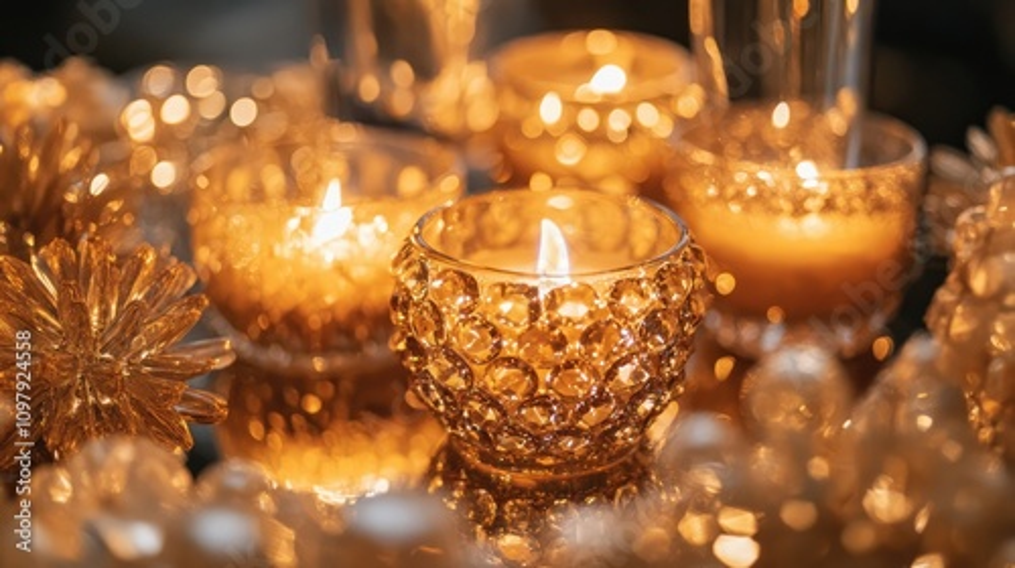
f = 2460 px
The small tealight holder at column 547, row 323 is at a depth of 65 cm.
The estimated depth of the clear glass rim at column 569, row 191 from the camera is 73 cm.
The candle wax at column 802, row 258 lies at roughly 77 cm from the camera.
